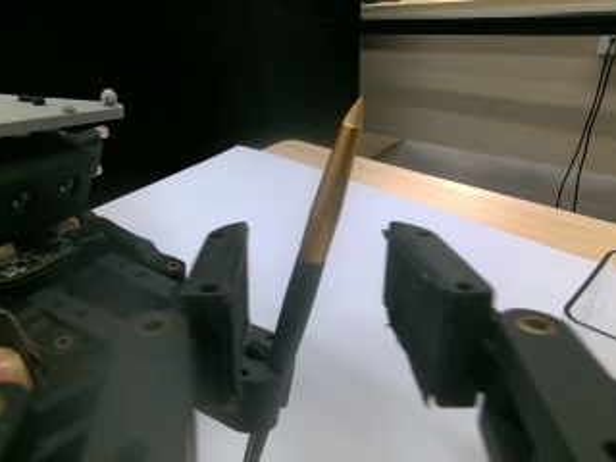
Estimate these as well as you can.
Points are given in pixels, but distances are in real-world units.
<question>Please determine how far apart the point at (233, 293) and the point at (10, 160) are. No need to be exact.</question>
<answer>About 103 millimeters</answer>
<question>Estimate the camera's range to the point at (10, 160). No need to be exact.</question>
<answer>About 127 millimeters</answer>
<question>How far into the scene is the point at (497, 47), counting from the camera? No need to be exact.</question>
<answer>About 1381 millimeters</answer>
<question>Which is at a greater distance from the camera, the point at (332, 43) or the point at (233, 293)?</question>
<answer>The point at (332, 43)</answer>
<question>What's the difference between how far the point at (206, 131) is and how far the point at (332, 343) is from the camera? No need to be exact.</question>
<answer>About 1154 millimeters</answer>
